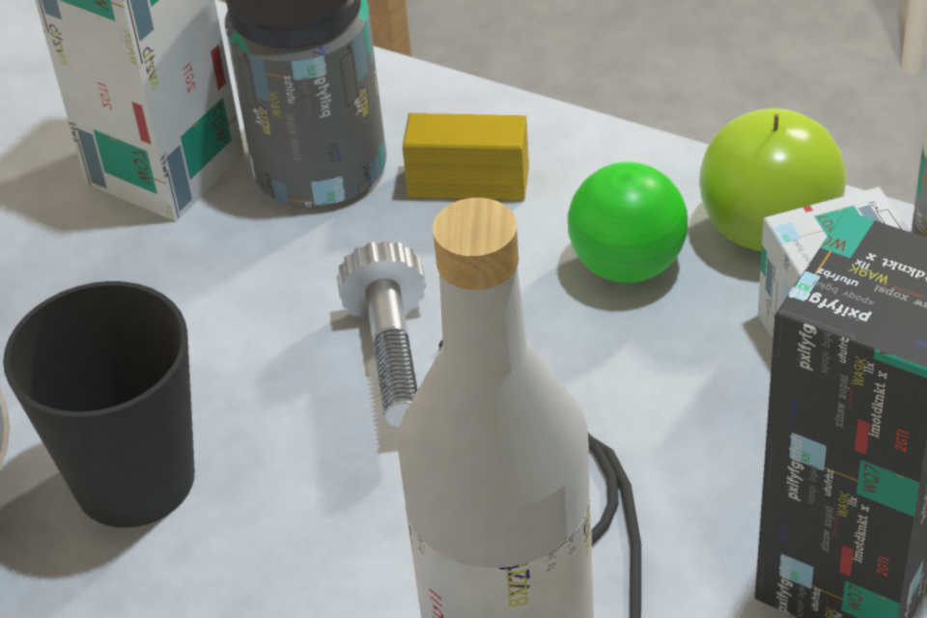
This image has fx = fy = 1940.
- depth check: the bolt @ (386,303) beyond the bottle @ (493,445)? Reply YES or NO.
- YES
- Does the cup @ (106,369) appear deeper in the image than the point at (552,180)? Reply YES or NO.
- NO
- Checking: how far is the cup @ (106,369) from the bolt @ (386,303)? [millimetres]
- 152 millimeters
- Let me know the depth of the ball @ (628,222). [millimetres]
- 1040 millimeters
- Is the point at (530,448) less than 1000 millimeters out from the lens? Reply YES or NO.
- YES
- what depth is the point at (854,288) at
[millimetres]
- 798 millimeters
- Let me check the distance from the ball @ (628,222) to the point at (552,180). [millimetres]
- 120 millimeters
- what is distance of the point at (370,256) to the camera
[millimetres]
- 1048 millimeters
